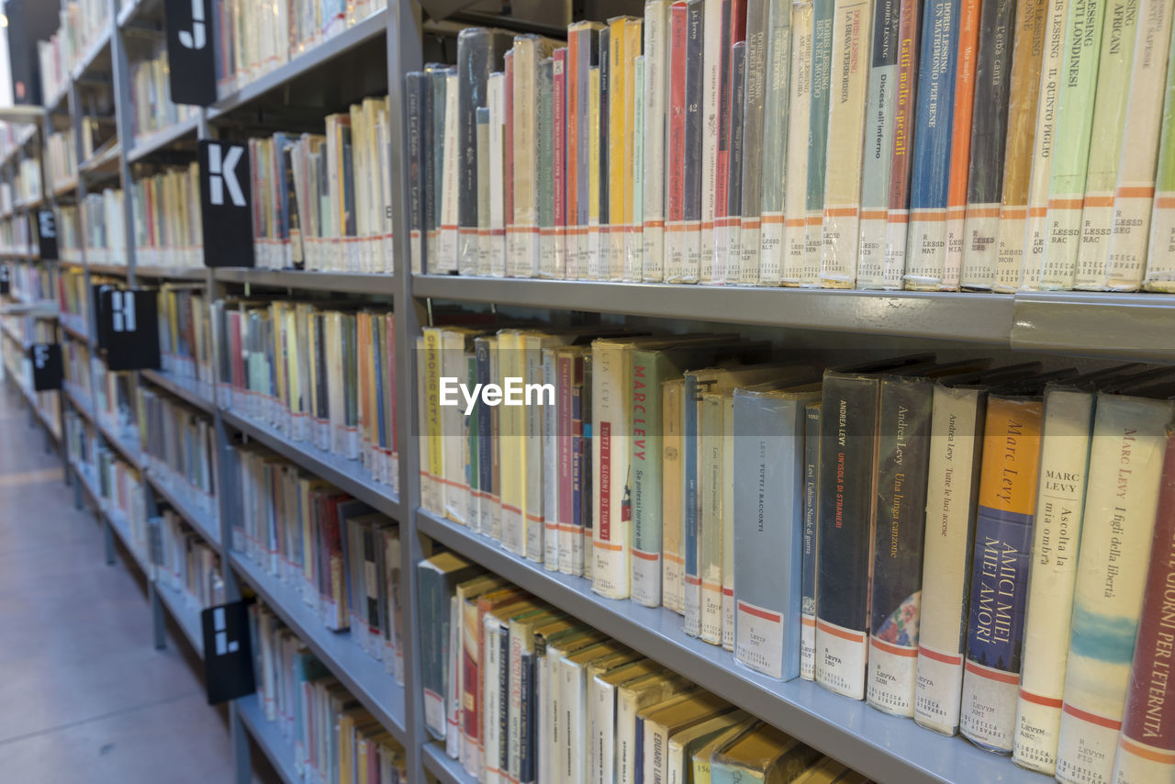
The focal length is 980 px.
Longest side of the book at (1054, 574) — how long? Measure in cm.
Roughly 21.5 centimetres.
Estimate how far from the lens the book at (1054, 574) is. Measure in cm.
Roughly 55.2 centimetres.
